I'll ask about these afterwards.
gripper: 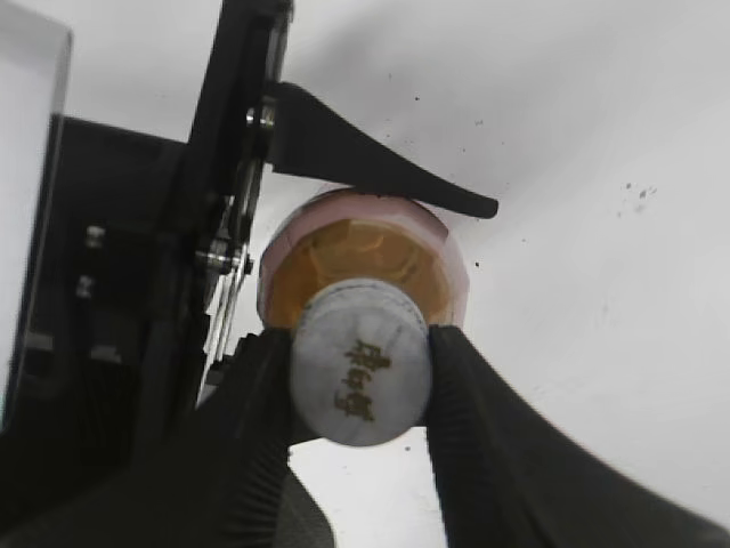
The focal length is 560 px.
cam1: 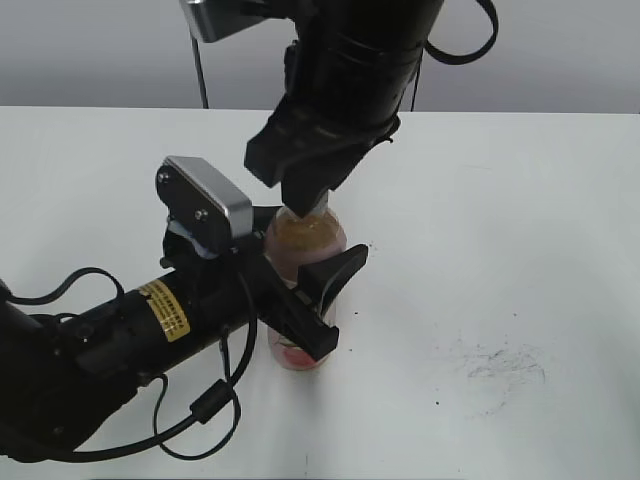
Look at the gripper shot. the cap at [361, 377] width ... 25 mm
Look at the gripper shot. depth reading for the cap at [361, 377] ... 97 mm
